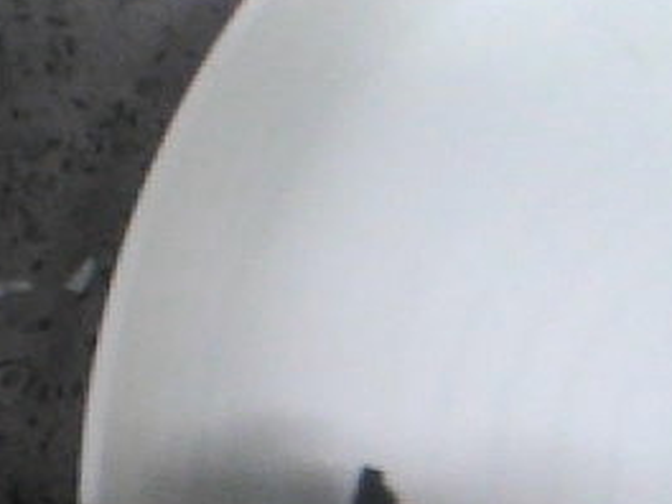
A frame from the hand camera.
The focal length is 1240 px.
1. Please tell me the depth of pixel (x=439, y=202) as seen from the camera. Give it in cm. Digits only.
15
2. Give me the range from the camera to pixel (x=546, y=123). Give it in cm. Digits only.
15
3. Compute the depth of pixel (x=512, y=334) in camera coordinates. Give it in cm. Digits only.
15
4. Kindly provide the distance between pixel (x=439, y=202) and pixel (x=215, y=283). Give it in cm. Digits only.
3
5. Measure pixel (x=546, y=123) to pixel (x=423, y=52), straight line. Give it in cm. Digits only.
2
6. More than 7 cm between the camera and pixel (x=423, y=52)?
Yes.
7. What's the spatial distance between pixel (x=227, y=131) and pixel (x=362, y=133) (cm)? Digits only.
2
